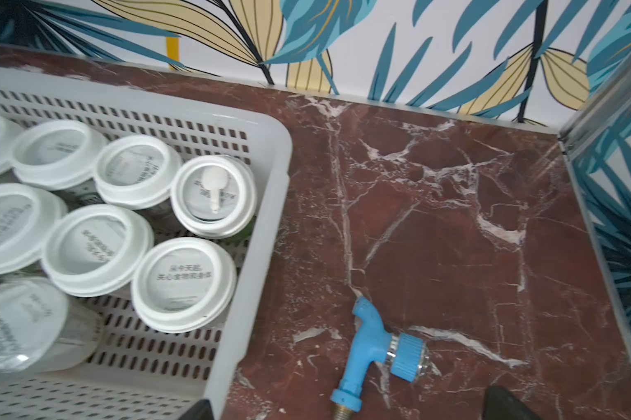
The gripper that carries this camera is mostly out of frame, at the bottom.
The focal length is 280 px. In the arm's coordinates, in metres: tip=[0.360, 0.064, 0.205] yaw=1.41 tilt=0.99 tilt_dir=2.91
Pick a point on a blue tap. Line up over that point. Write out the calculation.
Blue tap: at (373, 354)
Spot straight below the gripper: (330, 409)
Error right in the image ≈ 0.039 m
Error up in the image ≈ 0.043 m
Image right, in the arm's axes = (cos(yaw), sin(yaw)) = (cos(1.41), sin(1.41)) = (0.160, 0.987)
Image up, in the arm's axes = (-sin(yaw), cos(yaw)) = (-0.987, 0.160)
Move = error right × image right + error up × image up = 0.039 × (0.160, 0.987) + 0.043 × (-0.987, 0.160) = (-0.036, 0.045) m
Target = tip + move = (0.360, 0.064) + (-0.036, 0.045) = (0.324, 0.109) m
Distance to move = √((-0.036)² + 0.045²) = 0.058 m
Already lined up (within 0.02 m)? 0.058 ≥ 0.02, so no
